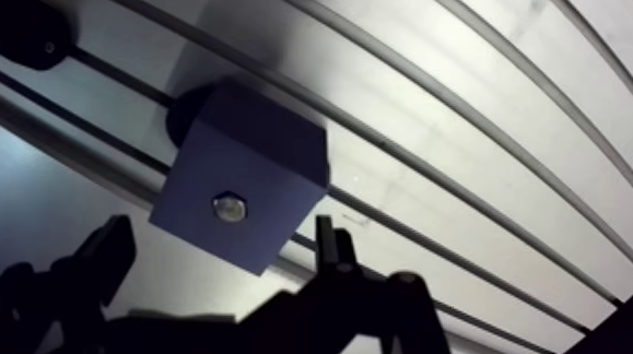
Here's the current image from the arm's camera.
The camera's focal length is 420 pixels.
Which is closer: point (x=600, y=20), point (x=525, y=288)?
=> Point (x=600, y=20).
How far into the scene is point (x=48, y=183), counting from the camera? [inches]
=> 11.2 inches.
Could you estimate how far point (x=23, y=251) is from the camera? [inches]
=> 12.8 inches.
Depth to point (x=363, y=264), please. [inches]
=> 13.0 inches.
